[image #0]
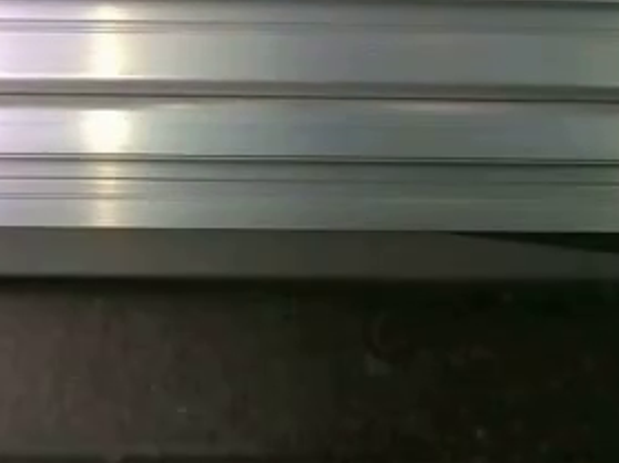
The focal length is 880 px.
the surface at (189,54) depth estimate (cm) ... 22.7
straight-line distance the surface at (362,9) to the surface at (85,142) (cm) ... 8.3
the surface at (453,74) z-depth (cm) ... 22.6
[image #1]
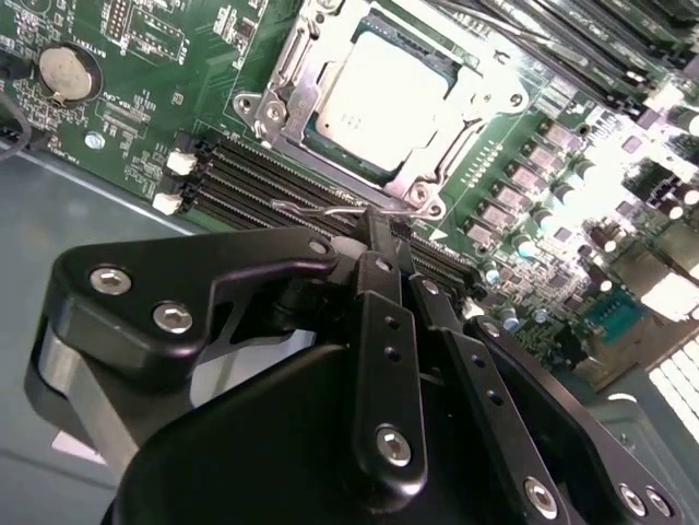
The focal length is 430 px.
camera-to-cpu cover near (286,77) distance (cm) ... 16.5
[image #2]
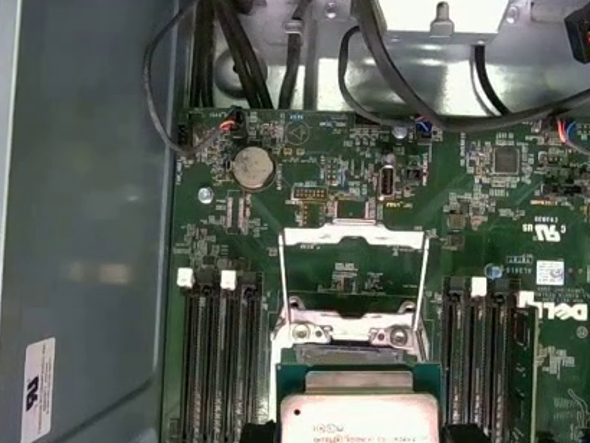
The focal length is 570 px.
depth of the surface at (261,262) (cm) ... 28.1
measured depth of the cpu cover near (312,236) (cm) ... 23.1
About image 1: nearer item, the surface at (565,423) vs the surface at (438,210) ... surface at (565,423)
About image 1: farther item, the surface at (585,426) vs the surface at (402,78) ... surface at (402,78)
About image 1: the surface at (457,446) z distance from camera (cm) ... 7.8
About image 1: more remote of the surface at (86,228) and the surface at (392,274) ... surface at (86,228)
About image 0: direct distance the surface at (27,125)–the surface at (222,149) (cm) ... 5.3
